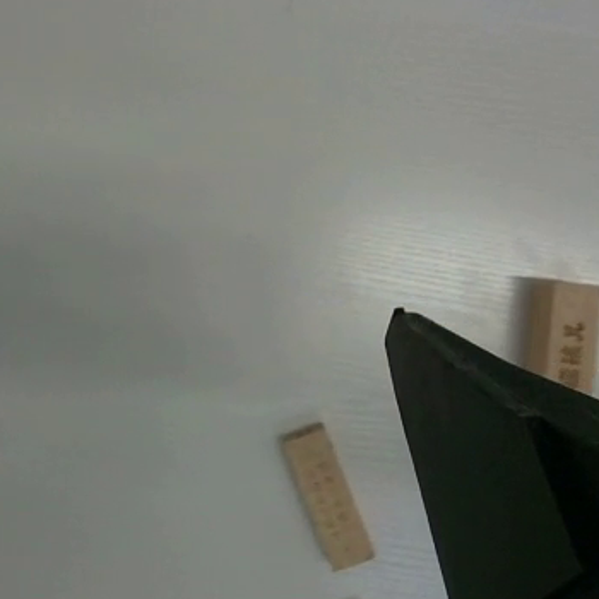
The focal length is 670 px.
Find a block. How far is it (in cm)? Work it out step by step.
Position in the image: (308, 450)
Opposite edges: (301, 430), (354, 566)
Apparent size = sqrt((354 - 301)^2 + (566 - 430)^2) = 146 px
Real size: about 7.8 cm
Distance = focal length * real size / apparent size = 670 * 7.8 / 146 = 35.8 cm
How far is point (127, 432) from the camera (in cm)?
38.1
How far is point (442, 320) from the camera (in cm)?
36.9
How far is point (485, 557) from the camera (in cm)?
9.7
